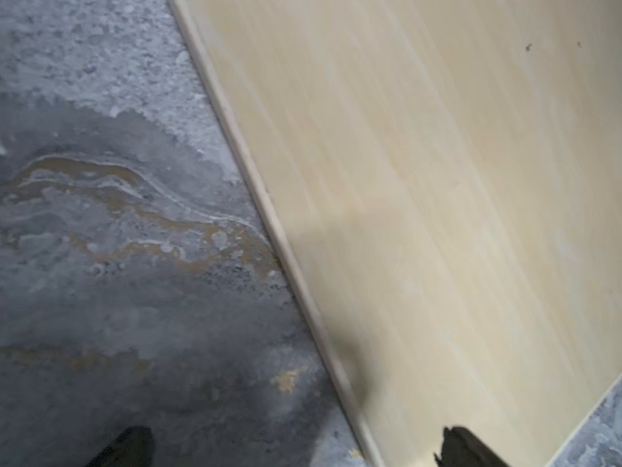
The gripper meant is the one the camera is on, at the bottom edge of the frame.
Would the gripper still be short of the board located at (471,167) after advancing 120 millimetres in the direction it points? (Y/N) N
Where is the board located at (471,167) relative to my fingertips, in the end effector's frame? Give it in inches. 3.1 inches right, 2.0 inches up, 3.8 inches forward
